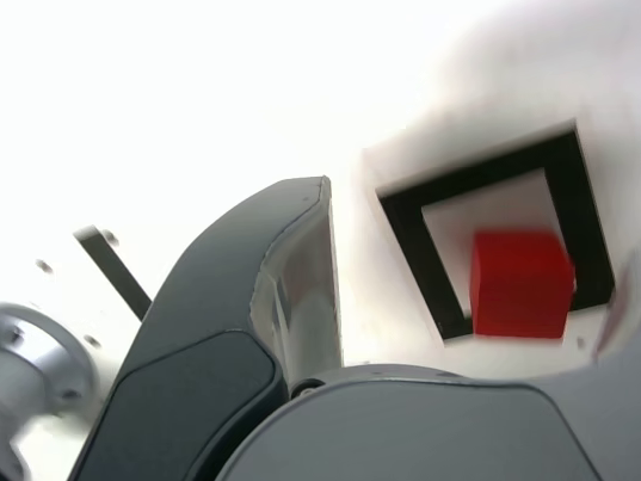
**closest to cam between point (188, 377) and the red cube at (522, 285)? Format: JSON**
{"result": "point (188, 377)"}

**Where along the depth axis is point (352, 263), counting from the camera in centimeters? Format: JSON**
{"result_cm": 27}

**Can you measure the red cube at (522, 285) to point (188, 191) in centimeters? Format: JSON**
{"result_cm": 18}

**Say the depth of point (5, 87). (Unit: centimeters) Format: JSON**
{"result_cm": 25}

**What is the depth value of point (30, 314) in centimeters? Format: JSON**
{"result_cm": 34}

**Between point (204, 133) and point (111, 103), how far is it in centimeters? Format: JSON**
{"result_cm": 5}

